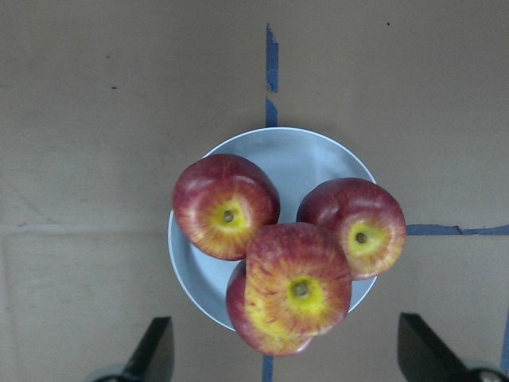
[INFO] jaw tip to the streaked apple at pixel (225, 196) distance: 0.11 m.
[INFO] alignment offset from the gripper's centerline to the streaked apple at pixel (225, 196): 0.03 m to the left, 0.05 m up.
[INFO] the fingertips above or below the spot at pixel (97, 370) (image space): Above.
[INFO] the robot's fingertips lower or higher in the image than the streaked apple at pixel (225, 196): Lower.
